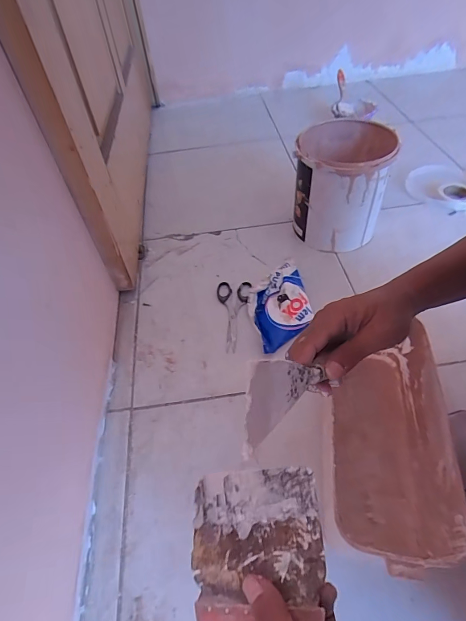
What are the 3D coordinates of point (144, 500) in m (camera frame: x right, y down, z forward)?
(-0.113, 0.243, 0.445)

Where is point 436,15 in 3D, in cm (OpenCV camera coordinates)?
(69.5, -100.5, 119.2)

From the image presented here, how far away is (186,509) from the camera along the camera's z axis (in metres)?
0.44

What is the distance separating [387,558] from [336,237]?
534 millimetres

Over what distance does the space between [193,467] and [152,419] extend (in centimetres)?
9.3

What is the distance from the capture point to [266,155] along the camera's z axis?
1021 millimetres

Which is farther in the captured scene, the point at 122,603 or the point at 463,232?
the point at 463,232

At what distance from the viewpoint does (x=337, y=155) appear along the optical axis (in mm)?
678

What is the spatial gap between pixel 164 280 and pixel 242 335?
20.4cm

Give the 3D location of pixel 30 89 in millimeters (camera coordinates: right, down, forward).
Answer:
(-234, -254, 403)

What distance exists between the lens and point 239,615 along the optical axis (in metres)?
0.24

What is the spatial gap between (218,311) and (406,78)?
1184 millimetres

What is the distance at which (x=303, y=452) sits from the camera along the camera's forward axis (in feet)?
1.55

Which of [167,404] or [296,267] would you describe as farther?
[296,267]

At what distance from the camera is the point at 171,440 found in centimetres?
49.2

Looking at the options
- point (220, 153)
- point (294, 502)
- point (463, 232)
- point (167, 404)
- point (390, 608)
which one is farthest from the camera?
point (220, 153)

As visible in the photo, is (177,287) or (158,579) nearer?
(158,579)

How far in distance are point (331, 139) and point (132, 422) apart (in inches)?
25.10

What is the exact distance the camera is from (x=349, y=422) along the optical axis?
1.576 ft

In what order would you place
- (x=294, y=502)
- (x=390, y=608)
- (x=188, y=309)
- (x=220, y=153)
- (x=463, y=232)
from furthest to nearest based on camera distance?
(x=220, y=153), (x=463, y=232), (x=188, y=309), (x=390, y=608), (x=294, y=502)

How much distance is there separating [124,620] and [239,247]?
24.15 inches

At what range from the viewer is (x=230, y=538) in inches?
10.65

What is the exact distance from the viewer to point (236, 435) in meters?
0.49
